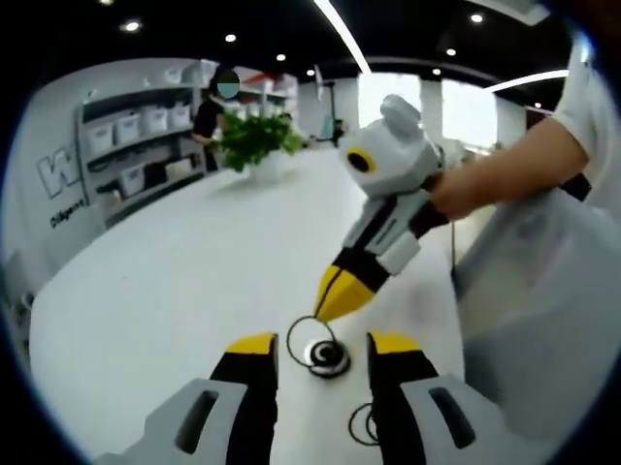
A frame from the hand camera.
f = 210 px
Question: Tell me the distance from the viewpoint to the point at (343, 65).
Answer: 3748 mm

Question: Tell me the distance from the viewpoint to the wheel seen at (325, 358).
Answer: 164 mm

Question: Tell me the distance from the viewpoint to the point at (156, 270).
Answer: 320 mm

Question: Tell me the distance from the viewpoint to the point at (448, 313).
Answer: 209 mm

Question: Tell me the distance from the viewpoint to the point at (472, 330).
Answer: 189 mm

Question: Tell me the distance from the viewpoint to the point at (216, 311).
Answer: 240 mm

